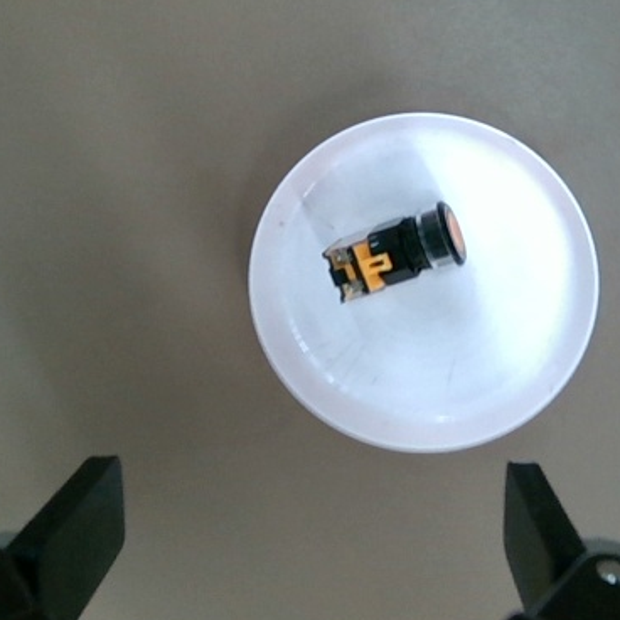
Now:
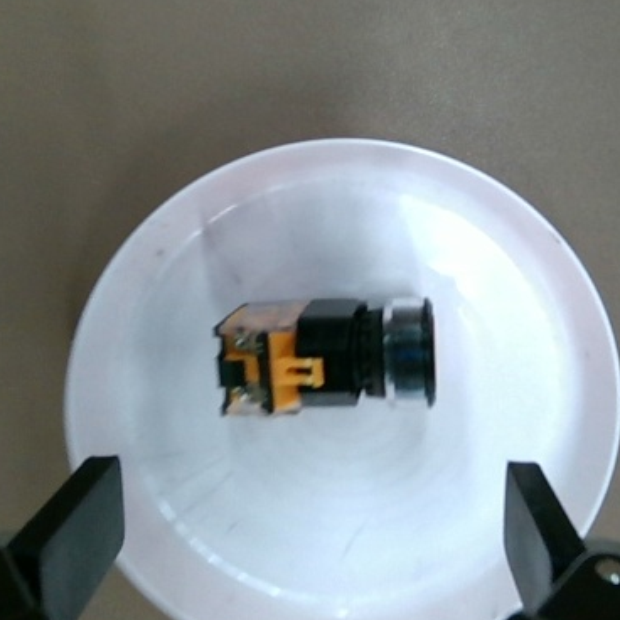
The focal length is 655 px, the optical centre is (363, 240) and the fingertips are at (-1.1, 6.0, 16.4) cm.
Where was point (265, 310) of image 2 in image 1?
[350, 238]
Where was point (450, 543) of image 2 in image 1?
[513, 357]
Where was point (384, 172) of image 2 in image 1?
[398, 133]
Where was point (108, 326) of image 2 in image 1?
[265, 275]
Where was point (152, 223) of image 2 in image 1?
[271, 207]
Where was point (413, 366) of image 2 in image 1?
[439, 243]
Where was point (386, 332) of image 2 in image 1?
[419, 228]
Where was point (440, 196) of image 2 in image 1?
[439, 138]
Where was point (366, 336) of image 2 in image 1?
[409, 234]
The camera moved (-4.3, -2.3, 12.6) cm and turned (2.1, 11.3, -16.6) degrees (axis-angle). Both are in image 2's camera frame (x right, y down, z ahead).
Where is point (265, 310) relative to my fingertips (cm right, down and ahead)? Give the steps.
In image 1: (350, 238)
Lens distortion: small
Corrected for the turn = (350, 238) rotated by (-2.1, -11.3, 16.6) degrees = (218, 239)
Parallax in y = 239 − 310 = -71 px
Pixels from centre = 239 − 240 = -1 px
Depth = (focal length × move down − pixels from centre × move ahead) ÷ parallax = (655 × (-2.3) − (-1) × 12.6) ÷ (-71) = (-1506.5 − (-12.6)) ÷ (-71) = -1493.9 ÷ (-71) = 21.0 cm
Right of the camera = (x − centre x) × depth ÷ focal length = (265 − 363) × 21.0 ÷ 655 = -3.1 cm
Down from the camera = (y − centre y) × depth ÷ focal length = (310 − 240) × 21.0 ÷ 655 = 2.2 cm
Offset = (right, down, depth) − fingertips = (-3.1, 2.2, 21.0) − (-1.1, 6.0, 16.4) = (-2.0, -3.8, 4.6) cm
If I closed now, would that point be between the fingertips? no
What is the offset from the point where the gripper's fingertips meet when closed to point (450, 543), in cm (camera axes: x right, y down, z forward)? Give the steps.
In image 1: (513, 357)
Lens distortion: small
Corrected for the turn = (513, 357) rotated by (-2.1, -11.3, 16.6) degrees = (341, 398)
Parallax in y = 398 − 543 = -145 px
Pixels from centre = 398 − 240 = 158 px
Depth = (focal length × move down − pixels from centre × move ahead) ÷ parallax = (655 × (-2.3) − 158 × 12.6) ÷ (-145) = (-1506.5 − 1990.8) ÷ (-145) = -3497.3 ÷ (-145) = 24.1 cm
Right of the camera ≈ 3.3 cm
Down from the camera ≈ 11.3 cm
Offset = (right, down, depth) − fingertips = (3.3, 11.3, 24.1) − (-1.1, 6.0, 16.4) = (4.4, 5.3, 7.7) cm
If I closed now, would that point be between the fingertips? no
